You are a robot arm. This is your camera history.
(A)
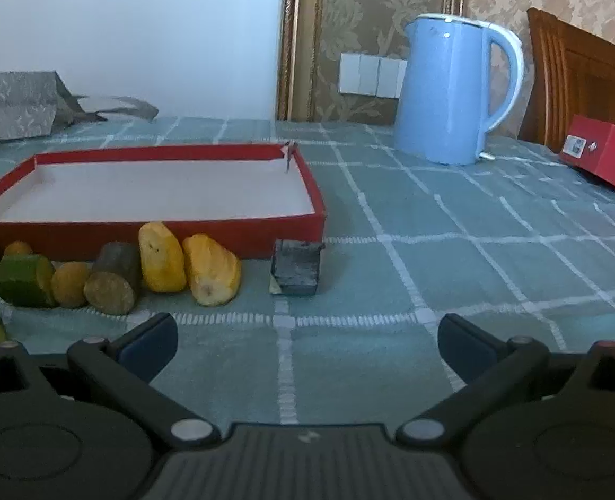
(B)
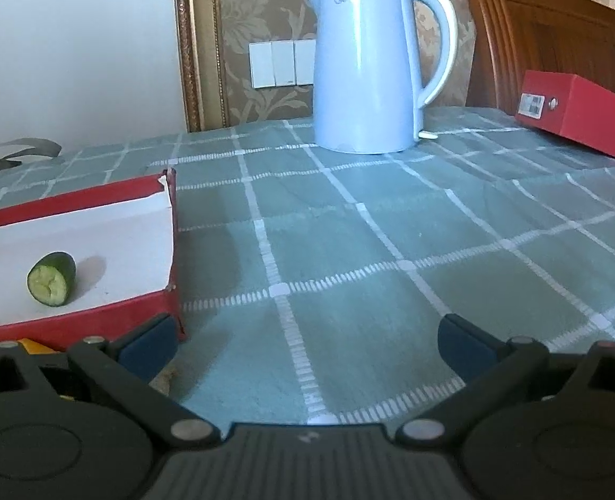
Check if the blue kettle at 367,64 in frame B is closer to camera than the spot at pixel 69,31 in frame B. yep
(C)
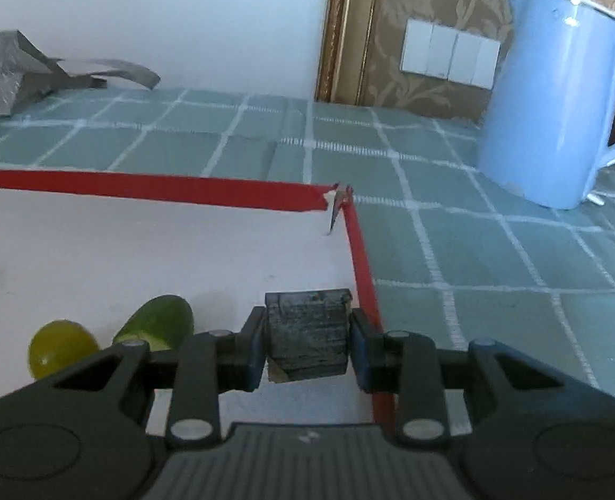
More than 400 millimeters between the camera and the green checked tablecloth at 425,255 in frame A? nope
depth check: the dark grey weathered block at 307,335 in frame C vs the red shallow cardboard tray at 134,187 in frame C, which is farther red shallow cardboard tray
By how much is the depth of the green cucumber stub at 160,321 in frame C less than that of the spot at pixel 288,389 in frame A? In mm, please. 29
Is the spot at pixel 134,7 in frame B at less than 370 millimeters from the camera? nope
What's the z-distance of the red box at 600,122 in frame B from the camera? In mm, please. 444
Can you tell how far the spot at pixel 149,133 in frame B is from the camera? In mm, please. 763
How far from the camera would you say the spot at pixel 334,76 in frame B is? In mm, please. 467
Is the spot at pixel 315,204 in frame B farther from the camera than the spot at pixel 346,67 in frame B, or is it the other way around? spot at pixel 346,67 in frame B
